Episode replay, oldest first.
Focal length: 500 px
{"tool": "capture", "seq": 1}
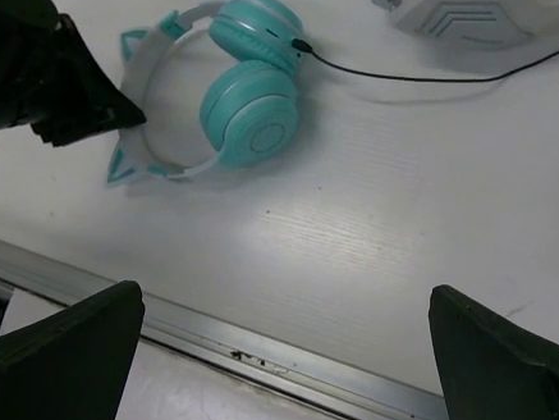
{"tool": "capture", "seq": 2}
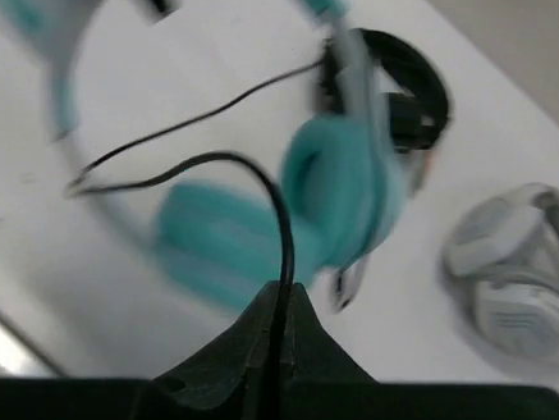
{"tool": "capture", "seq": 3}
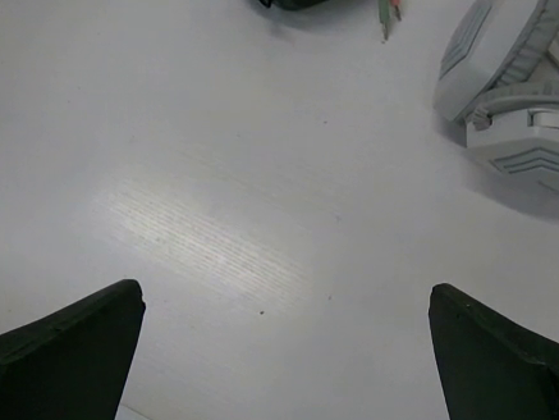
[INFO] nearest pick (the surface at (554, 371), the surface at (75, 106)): the surface at (554, 371)
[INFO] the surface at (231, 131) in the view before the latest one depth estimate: 50 cm
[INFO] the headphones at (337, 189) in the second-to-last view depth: 26 cm
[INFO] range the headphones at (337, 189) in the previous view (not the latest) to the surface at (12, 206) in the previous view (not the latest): 27 cm
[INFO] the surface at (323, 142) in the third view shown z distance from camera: 41 cm
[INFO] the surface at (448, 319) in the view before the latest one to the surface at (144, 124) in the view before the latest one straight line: 35 cm
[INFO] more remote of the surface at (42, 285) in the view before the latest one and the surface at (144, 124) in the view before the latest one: the surface at (144, 124) in the view before the latest one
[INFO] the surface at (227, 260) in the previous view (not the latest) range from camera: 23 cm
